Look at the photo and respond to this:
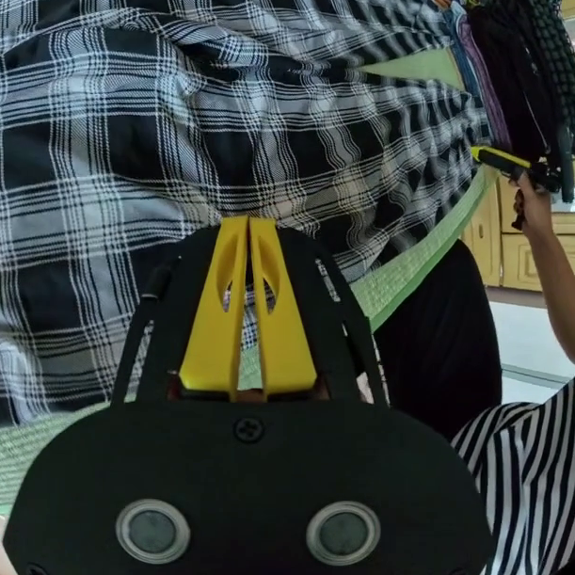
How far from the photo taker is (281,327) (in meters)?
0.080

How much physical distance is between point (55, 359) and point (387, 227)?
0.282m

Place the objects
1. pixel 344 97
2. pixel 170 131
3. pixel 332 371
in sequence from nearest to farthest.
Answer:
pixel 332 371
pixel 170 131
pixel 344 97

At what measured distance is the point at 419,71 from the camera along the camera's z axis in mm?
286

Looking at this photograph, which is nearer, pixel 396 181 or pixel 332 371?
pixel 332 371

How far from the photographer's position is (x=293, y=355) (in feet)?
0.243

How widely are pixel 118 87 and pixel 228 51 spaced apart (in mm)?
79

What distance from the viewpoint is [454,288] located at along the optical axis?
1.230 feet

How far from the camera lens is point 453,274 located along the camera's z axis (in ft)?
1.232

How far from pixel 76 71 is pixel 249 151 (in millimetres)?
126

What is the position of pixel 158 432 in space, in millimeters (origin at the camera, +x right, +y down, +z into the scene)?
(-26, 33, 50)

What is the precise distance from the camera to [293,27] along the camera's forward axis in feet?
0.526

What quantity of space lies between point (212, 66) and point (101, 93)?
0.080m

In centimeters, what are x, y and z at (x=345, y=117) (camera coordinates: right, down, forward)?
(5.8, -15.0, 20.6)

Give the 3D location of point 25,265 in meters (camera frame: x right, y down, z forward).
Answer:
(-0.140, -0.003, 0.099)

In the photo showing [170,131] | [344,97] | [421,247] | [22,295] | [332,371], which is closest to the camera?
[332,371]

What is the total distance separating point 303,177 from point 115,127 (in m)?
0.136

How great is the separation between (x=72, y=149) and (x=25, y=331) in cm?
10.9

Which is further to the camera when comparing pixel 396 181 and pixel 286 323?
pixel 396 181

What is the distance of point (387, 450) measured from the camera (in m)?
0.053

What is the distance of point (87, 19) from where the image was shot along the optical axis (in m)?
0.072

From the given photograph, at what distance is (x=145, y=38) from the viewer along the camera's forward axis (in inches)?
3.68
